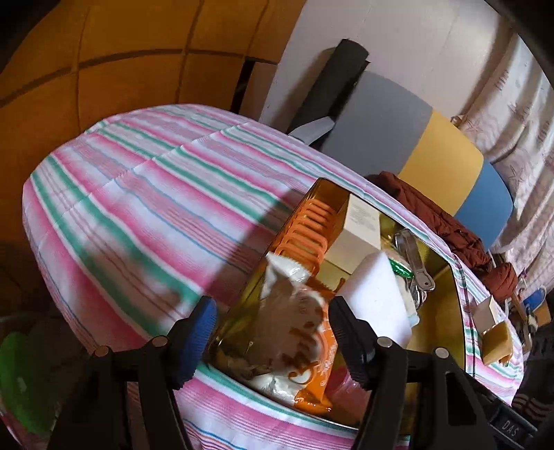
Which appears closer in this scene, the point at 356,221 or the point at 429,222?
the point at 356,221

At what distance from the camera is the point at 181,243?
0.648 feet

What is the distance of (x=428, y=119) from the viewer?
0.641 meters

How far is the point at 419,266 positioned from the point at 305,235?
0.470 feet

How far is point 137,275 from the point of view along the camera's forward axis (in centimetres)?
16.1

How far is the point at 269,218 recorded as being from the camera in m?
0.261

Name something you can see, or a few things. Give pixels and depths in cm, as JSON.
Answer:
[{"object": "chair", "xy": [398, 132], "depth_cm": 72.2}, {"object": "shiny gold tray", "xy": [447, 312], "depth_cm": 21.8}]

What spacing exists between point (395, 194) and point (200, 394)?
83.1 centimetres

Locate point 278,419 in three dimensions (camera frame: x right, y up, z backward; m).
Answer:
(0.004, -0.138, -0.124)

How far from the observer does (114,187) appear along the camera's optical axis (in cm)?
21.0

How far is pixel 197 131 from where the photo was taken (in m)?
0.362

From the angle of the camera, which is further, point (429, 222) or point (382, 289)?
point (429, 222)

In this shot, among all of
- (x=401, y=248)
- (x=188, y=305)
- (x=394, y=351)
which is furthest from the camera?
(x=401, y=248)

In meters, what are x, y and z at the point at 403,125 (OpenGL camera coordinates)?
(0.573, 0.513, -0.702)

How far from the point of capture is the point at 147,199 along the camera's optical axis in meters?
0.216

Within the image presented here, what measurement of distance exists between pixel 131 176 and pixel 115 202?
5.4 centimetres

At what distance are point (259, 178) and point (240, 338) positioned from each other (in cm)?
24.8

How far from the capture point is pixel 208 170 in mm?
285
